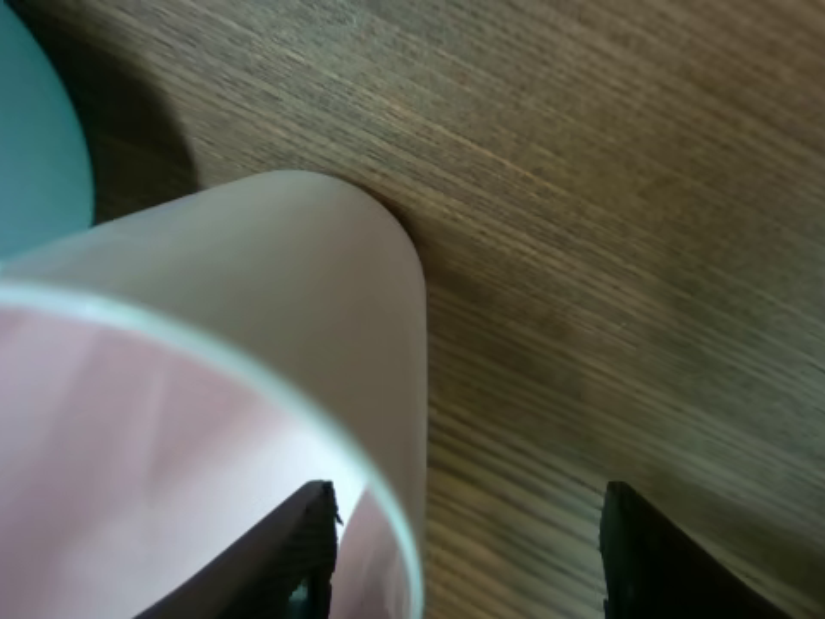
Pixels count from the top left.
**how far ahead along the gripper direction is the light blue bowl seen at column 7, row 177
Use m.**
Looks like 0.041m.

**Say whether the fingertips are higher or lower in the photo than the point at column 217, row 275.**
In the photo, the fingertips appear lower than the point at column 217, row 275.

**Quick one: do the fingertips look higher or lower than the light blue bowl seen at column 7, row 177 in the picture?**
The fingertips are lower in the picture.

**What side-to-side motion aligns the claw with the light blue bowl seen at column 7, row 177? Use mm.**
For the light blue bowl seen at column 7, row 177: 94mm left.

